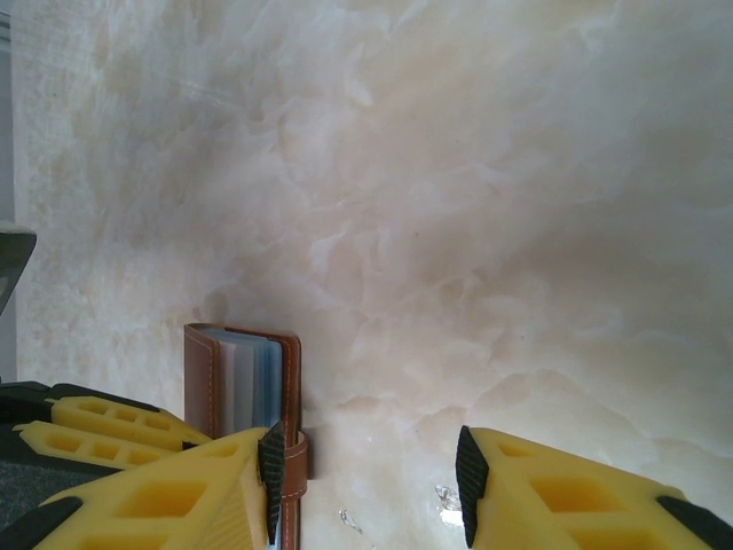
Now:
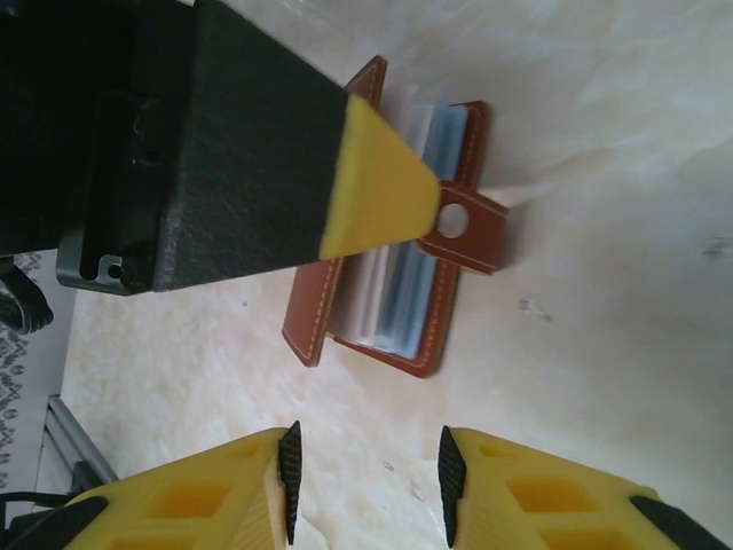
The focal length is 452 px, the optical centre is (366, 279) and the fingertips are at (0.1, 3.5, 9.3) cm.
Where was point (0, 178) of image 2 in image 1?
out of view
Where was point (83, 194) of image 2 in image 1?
out of view
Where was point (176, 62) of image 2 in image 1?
out of view
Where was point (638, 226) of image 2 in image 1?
[400, 466]
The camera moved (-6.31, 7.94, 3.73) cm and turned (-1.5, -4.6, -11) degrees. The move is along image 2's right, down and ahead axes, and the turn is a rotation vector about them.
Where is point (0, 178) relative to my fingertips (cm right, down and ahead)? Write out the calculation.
Match in image 1: out of view, so can't triangulate
Depth by eye ≈ 8.0 cm
Right of the camera = (x - centre x) · depth / focal length = (0 - 366) · 8.0 / 452 = -6.5 cm
Down from the camera = (y - centre y) · depth / focal length = (178 - 279) · 8.0 / 452 = -1.8 cm
Offset = (right, down, depth) - fingertips = (-6.5, -1.8, 8.0) - (0.1, 3.5, 9.3) = (-6.6, -5.3, -1.3) cm
If I closed now, would that point be between the fingertips? no
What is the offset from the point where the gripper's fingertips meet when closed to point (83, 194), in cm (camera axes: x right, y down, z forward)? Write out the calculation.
Match in image 1: out of view, so can't triangulate
Depth by eye ≈ 9.1 cm
Right of the camera = (x - centre x) · depth / focal length = (83 - 366) · 9.1 / 452 = -5.7 cm
Down from the camera = (y - centre y) · depth / focal length = (194 - 279) · 9.1 / 452 = -1.7 cm
Offset = (right, down, depth) - fingertips = (-5.7, -1.7, 9.1) - (0.1, 3.5, 9.3) = (-5.8, -5.2, -0.2) cm
If I closed now, would that point be between the fingertips? no
